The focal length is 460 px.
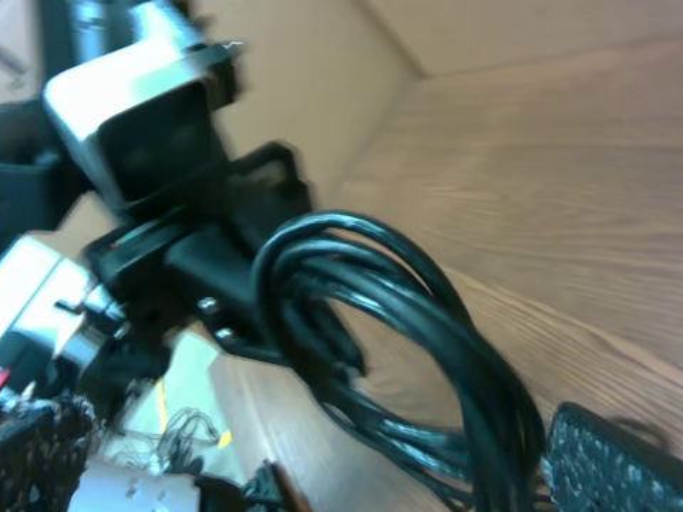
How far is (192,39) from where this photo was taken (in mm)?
142

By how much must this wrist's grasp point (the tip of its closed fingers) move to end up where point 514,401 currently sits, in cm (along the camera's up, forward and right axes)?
(0.1, 1.1, 4.2)

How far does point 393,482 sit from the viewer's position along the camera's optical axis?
0.498 m

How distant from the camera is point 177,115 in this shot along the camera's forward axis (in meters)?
0.142

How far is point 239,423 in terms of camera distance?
786 mm

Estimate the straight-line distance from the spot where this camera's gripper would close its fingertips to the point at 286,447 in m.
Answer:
0.619

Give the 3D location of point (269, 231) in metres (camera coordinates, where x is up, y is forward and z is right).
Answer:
(0.009, 0.175, -0.027)

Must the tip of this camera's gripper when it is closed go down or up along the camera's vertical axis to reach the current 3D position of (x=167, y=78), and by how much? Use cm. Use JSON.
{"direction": "up", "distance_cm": 8.6}

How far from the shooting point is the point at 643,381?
0.381m

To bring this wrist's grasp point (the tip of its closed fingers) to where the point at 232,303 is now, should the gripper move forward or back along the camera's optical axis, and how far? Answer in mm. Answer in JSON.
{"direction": "forward", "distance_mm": 69}

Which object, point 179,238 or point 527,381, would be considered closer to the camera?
point 179,238

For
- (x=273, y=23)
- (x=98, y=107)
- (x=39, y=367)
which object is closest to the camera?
(x=98, y=107)

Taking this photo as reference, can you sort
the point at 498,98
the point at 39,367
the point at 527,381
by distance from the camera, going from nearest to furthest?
the point at 527,381, the point at 498,98, the point at 39,367

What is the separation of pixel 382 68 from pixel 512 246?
629 mm

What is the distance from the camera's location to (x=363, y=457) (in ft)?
1.796

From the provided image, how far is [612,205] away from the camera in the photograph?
498 mm

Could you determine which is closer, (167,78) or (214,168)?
(167,78)

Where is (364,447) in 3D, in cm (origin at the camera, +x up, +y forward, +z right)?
(-22.9, 55.4, 2.8)

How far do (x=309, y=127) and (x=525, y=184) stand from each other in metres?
0.527

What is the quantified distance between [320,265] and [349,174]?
0.925m

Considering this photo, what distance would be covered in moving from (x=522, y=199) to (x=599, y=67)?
22.3 cm

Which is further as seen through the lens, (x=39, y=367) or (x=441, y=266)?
(x=39, y=367)

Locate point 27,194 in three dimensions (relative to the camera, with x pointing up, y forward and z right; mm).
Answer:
(30, 221, -155)

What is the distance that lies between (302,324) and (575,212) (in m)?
0.468

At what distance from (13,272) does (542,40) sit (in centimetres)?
408.9

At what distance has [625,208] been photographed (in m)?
0.485

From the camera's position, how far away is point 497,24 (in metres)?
0.758
